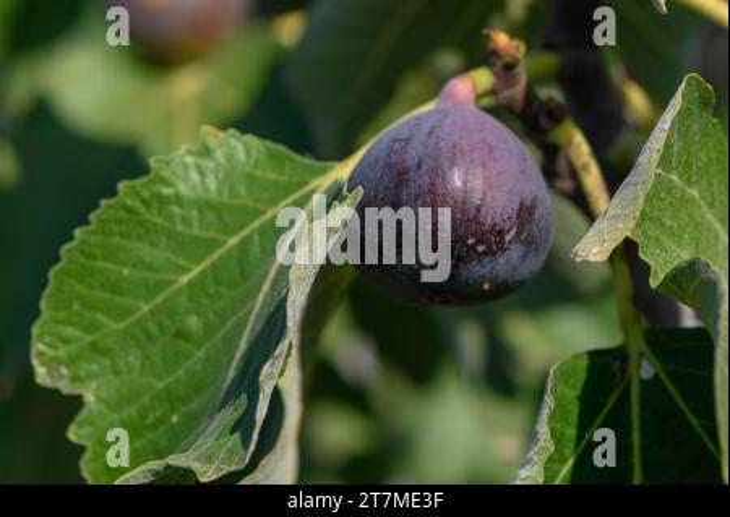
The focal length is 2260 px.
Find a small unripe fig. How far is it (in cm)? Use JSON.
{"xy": [471, 193], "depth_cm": 48.4}
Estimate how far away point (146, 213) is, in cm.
55.8
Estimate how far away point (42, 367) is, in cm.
55.9
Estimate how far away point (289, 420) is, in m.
0.531
